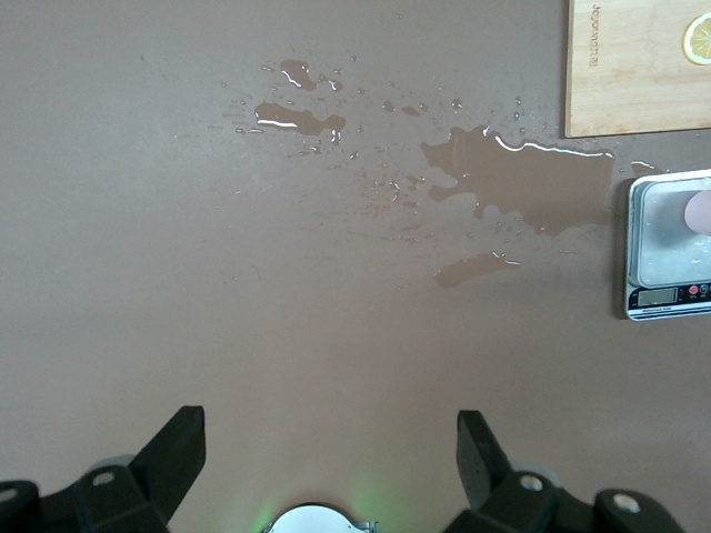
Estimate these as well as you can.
The surface at (627,313) and the surface at (93,492) are 0.678 meters apart.
The surface at (93,492) lies at roughly 0.099 meters from the camera.
For the surface at (208,42) versus the surface at (592,392), the deeper object is the surface at (592,392).
Judging by eye, the surface at (317,271) is 0.615 meters from the camera.
From where the picture was taken, the surface at (646,103) is about 0.552 meters away.
From the viewpoint of this photo, the surface at (627,313) is 0.611 meters away.
A straight line from the surface at (236,201) to the surface at (592,392) would be 0.606 meters long.
